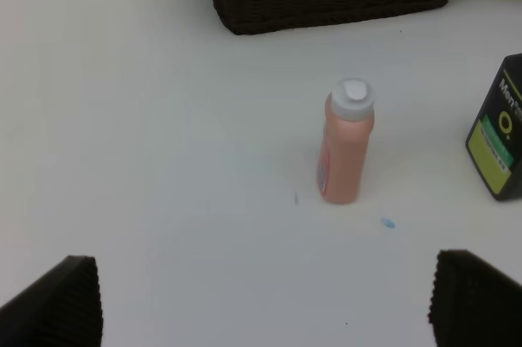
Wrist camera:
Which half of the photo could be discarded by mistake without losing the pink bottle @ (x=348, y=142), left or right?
left
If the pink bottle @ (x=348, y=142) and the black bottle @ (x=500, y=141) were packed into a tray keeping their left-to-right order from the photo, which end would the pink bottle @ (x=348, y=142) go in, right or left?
left
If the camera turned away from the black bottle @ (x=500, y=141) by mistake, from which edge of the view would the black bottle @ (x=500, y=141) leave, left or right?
right
